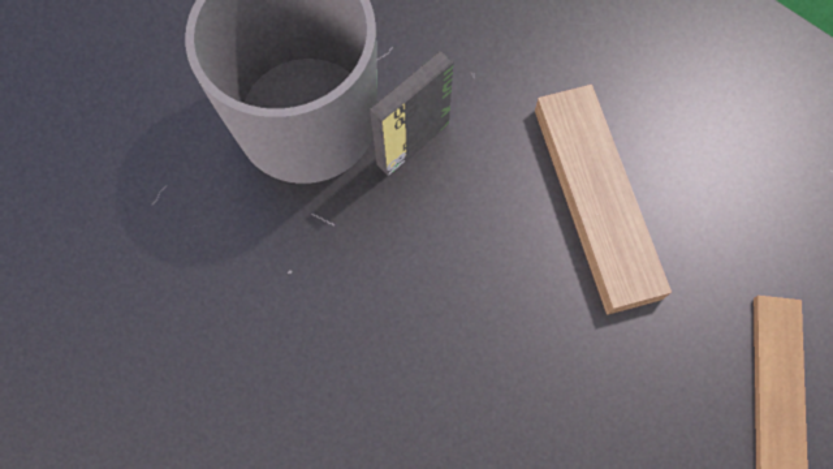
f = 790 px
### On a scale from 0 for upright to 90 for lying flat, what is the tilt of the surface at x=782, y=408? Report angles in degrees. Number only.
90

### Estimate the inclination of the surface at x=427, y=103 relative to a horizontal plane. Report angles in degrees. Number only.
90

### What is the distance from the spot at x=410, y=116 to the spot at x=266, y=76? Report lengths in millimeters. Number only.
105

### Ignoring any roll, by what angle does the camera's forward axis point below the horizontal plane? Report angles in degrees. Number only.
71

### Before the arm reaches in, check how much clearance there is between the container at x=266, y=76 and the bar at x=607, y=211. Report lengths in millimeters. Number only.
88

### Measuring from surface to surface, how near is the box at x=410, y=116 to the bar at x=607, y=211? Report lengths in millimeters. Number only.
49

